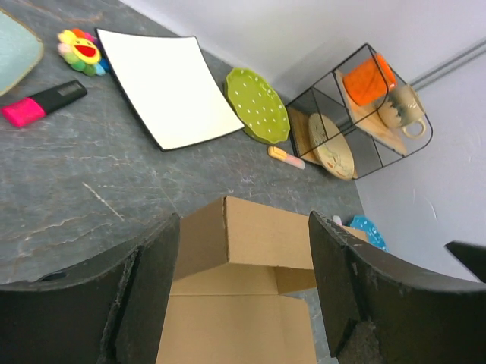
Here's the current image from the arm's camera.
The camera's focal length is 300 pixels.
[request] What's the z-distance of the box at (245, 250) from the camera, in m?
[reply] 0.253
